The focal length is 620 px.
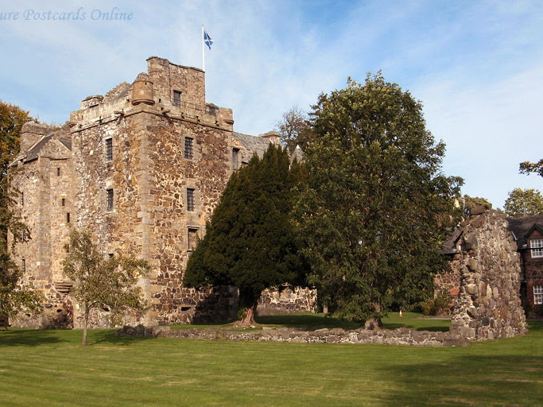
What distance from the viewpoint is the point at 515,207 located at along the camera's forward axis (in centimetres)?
6483

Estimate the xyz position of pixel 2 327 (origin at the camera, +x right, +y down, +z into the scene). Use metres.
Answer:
(-15.45, 7.15, 35.83)

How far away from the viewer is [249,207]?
94.0 ft

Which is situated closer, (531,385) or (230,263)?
(531,385)

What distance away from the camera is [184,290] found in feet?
106

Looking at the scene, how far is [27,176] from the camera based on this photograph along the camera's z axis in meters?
37.1

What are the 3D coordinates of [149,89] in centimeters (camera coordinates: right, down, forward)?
(-629, -586, 3201)

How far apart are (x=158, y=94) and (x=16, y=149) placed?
20222mm

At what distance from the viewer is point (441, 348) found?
63.6ft

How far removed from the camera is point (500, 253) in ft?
76.9

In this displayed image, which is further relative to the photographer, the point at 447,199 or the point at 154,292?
the point at 154,292

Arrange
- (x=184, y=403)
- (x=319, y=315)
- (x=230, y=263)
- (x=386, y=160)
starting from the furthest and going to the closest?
(x=319, y=315)
(x=230, y=263)
(x=386, y=160)
(x=184, y=403)

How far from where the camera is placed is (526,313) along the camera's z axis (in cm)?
3986

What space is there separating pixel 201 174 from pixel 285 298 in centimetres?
1058

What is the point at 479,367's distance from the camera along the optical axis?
15.0 m

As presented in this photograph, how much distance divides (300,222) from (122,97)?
13441 millimetres

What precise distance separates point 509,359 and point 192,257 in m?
17.1

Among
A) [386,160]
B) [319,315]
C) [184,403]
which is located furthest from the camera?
[319,315]

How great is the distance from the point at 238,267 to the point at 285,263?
6.87 ft

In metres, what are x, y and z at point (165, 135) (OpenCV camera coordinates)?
(-5.51, -3.54, 32.51)

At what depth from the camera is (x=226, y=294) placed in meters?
34.4

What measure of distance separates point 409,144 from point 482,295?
6.51 m

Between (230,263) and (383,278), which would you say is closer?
(383,278)
